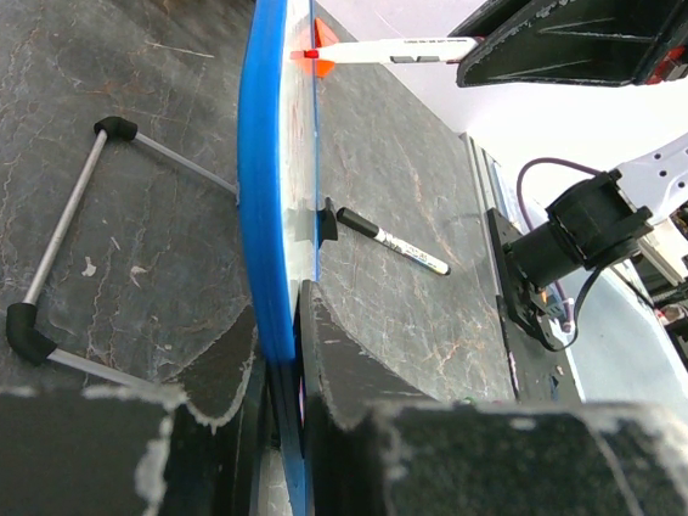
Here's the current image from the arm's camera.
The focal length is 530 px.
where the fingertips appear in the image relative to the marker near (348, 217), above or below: below
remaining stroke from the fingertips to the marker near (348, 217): 195 millimetres
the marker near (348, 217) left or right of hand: right
